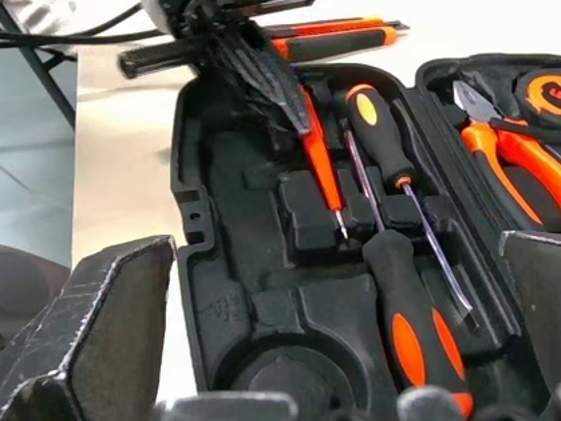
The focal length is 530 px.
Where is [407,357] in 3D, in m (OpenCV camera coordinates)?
(0.052, 0.060, 0.211)

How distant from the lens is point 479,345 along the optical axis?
0.222 m

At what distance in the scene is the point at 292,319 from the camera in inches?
8.94

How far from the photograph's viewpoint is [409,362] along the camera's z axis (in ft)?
0.688

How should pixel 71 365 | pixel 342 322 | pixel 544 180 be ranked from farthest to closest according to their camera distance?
pixel 544 180 → pixel 342 322 → pixel 71 365

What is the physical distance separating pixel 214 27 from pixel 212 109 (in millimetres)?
51

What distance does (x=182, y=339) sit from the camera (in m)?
0.228

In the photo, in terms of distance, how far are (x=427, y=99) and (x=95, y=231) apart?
207 mm

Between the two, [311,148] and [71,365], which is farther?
[311,148]

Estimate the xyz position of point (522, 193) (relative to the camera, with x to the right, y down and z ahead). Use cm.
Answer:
(13.1, -0.9, 28.1)

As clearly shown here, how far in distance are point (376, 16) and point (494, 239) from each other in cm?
26.9

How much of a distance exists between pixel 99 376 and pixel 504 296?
8.14 inches

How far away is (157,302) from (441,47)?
15.49 inches

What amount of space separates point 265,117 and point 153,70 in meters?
0.067

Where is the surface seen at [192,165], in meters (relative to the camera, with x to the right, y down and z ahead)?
(-0.046, -0.023, 0.283)

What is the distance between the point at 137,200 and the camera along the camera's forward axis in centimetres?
28.6

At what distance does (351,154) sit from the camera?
0.984 ft

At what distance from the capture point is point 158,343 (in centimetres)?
8.9

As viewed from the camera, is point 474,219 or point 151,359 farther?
point 474,219

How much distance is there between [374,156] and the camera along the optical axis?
0.300 meters

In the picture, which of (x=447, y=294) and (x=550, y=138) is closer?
(x=447, y=294)

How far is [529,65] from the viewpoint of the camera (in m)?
0.358

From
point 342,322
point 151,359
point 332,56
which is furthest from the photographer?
point 332,56
